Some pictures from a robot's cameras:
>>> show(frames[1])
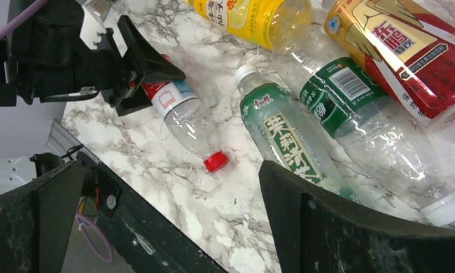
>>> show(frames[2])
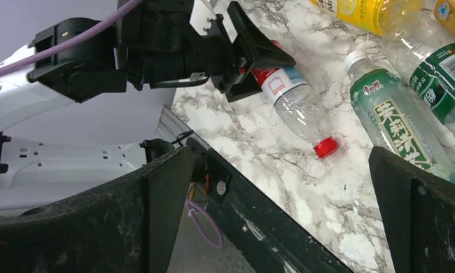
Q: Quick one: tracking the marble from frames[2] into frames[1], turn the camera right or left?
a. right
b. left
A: b.
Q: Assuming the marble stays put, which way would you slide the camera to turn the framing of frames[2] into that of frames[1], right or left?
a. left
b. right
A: b.
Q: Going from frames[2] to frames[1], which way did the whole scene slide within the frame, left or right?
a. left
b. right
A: a.
